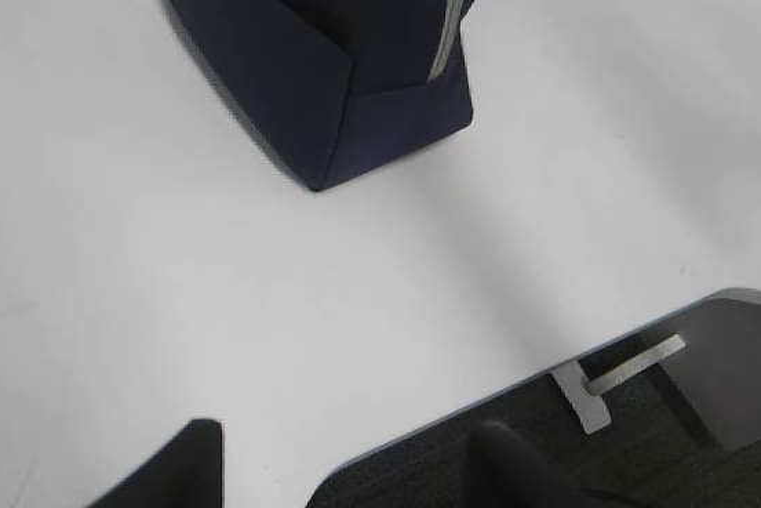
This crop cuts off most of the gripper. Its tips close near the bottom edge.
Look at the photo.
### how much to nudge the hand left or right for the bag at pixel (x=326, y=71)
11 mm to the left

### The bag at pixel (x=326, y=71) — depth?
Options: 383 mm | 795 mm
383 mm

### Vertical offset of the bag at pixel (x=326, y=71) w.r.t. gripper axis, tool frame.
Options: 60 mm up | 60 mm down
60 mm up

